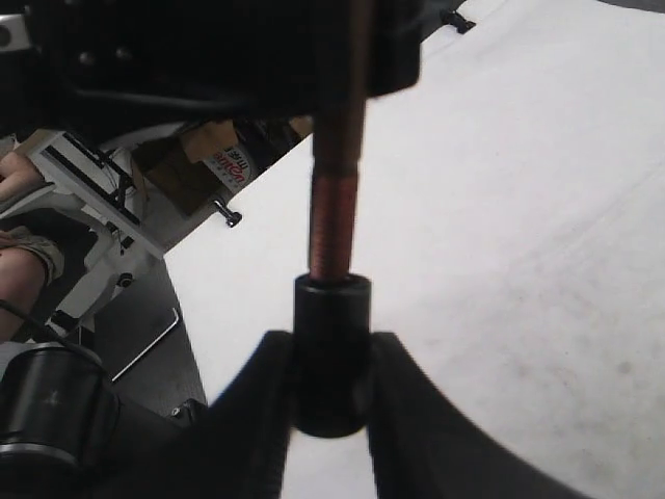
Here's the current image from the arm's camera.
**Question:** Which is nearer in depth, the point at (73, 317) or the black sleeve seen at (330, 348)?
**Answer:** It looks like the black sleeve seen at (330, 348) is nearer.

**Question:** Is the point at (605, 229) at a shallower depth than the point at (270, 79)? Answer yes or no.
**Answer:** no

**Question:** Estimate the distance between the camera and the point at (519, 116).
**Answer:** Its depth is about 0.519 meters.

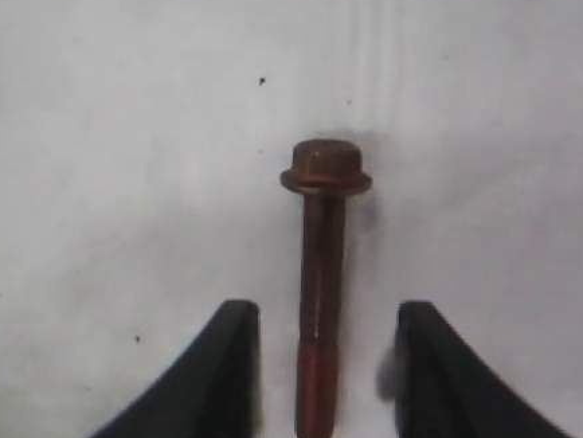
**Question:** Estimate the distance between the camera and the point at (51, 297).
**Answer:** Its depth is about 0.158 meters.

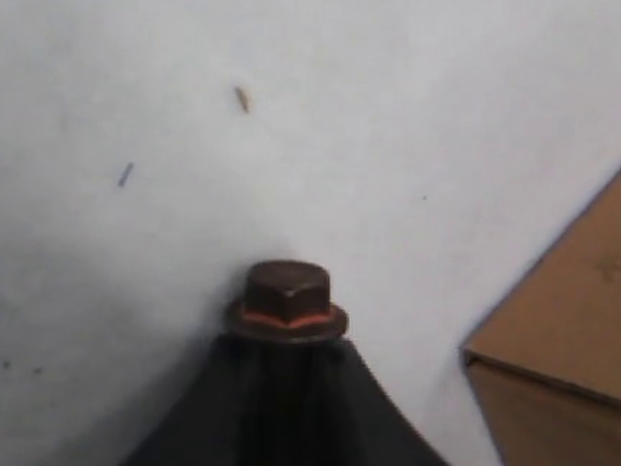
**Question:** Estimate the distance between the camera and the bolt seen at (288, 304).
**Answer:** Its depth is about 0.110 meters.

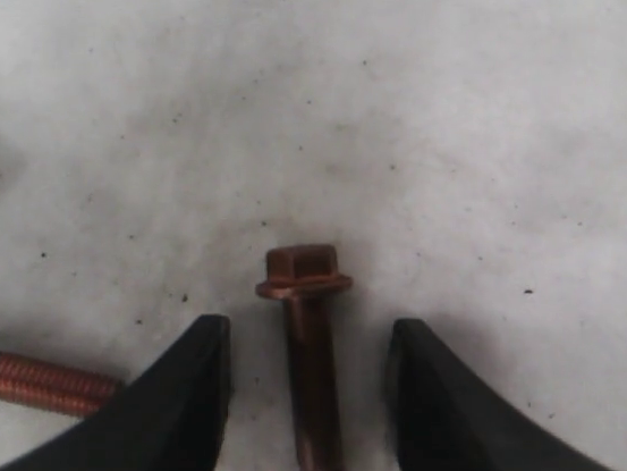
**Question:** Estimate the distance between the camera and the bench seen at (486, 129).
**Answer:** Its depth is about 0.125 meters.

